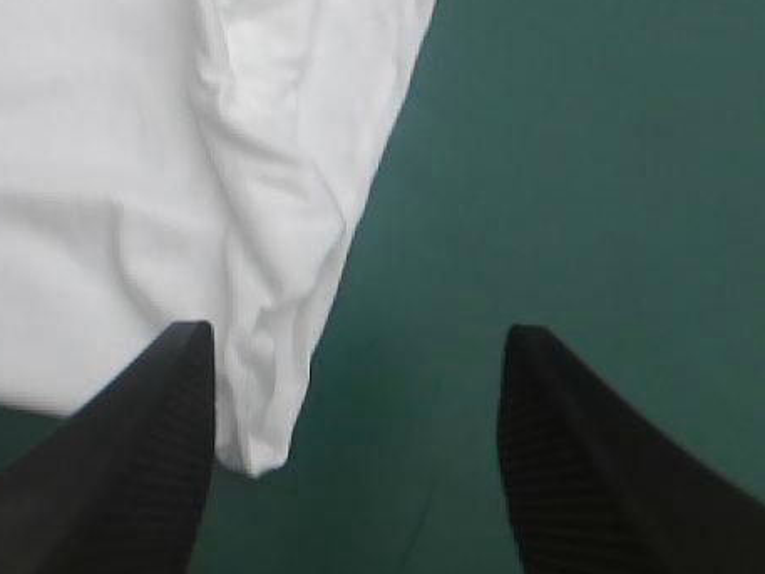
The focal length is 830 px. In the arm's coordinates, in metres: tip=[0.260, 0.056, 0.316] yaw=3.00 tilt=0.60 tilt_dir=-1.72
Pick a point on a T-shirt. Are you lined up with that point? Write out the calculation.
T-shirt: at (119, 29)
Where the gripper would land, going straight down: (344, 371)
Error right in the picture ≈ -0.105 m
Error up in the picture ≈ 0.148 m
Picture right, in the arm's axes = (cos(yaw), sin(yaw)) = (cos(3.00), sin(3.00)) = (-0.990, 0.141)
Picture up, in the arm's axes = (-sin(yaw), cos(yaw)) = (-0.141, -0.990)
Move = error right × picture right + error up × picture up = -0.105 × (-0.990, 0.141) + 0.148 × (-0.141, -0.990) = (0.083, -0.161) m
New position = tip + move = (0.260, 0.056) + (0.083, -0.161) = (0.343, -0.105) m
Length of the move = √(0.083² + (-0.161)²) = 0.181 m
Lined up (within 0.02 m)? 0.181 ≥ 0.02, so no
